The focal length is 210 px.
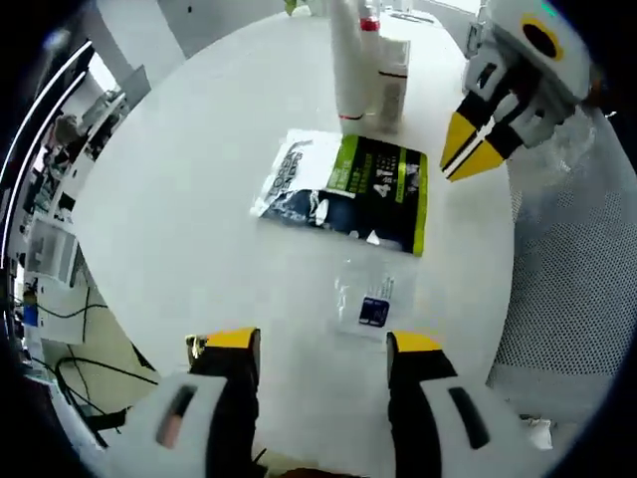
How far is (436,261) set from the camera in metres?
0.16

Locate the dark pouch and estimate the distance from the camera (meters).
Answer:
[348, 189], 0.188 meters

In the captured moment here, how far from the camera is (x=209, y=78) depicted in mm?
369

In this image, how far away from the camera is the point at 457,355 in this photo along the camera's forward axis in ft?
0.43

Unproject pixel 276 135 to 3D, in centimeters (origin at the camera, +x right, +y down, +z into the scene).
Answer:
(-5.7, -12.7, 23.2)

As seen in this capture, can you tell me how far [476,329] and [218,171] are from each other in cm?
32.2

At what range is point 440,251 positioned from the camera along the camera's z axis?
6.44 inches

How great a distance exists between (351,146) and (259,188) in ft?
0.35

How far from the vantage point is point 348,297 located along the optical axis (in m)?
0.16

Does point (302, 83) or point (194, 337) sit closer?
point (194, 337)

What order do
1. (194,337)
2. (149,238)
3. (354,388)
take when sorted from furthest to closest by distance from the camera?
(149,238)
(194,337)
(354,388)

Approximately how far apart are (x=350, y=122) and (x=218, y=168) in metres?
0.17

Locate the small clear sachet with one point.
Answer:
[368,298]

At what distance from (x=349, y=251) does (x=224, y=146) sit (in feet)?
0.70

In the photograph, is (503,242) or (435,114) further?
(435,114)

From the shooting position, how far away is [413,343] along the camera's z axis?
0.09 meters

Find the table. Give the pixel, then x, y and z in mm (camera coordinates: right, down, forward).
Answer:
[189,199], at (-163, -49, 218)

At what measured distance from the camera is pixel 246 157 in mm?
226

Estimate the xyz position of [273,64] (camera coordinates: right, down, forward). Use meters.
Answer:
(-0.106, -0.381, 0.330)

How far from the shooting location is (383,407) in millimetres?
127
